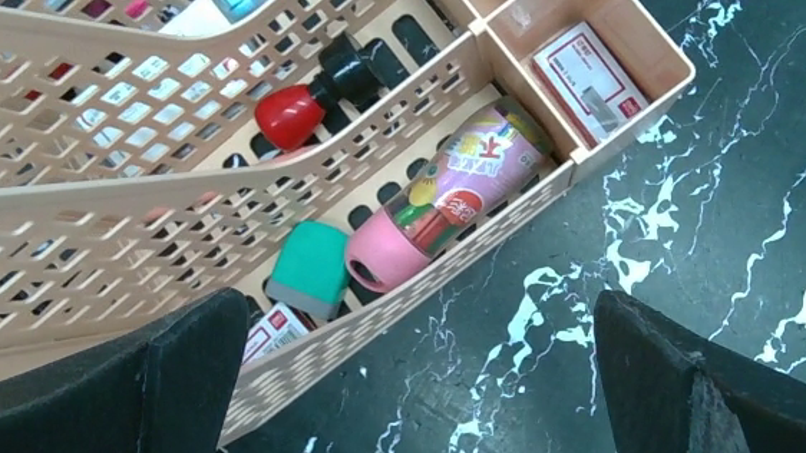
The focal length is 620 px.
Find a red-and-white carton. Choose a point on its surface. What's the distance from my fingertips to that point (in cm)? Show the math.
Where the fingertips would meet: at (415, 303), depth: about 14.9 cm
Red-and-white carton: at (585, 80), depth: about 35.0 cm
Ahead = object depth - fingertip depth = 35.0 - 14.9 = 20.1 cm
Right of the fingertips: about 8.5 cm
Down from the fingertips: about -10.2 cm
Total distance = sqrt(ahead^2 + right^2 + down^2) = sqrt(20.1^2 + 8.5^2 + (-10.2)^2) = 24.1 cm
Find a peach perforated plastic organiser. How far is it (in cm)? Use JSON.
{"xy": [12, 240], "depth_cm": 21.0}
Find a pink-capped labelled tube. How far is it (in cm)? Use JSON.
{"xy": [442, 202], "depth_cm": 34.0}
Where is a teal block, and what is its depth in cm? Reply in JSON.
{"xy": [310, 267], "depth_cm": 37.1}
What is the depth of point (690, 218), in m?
0.364
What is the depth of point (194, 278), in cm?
35.5
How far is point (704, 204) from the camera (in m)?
0.363
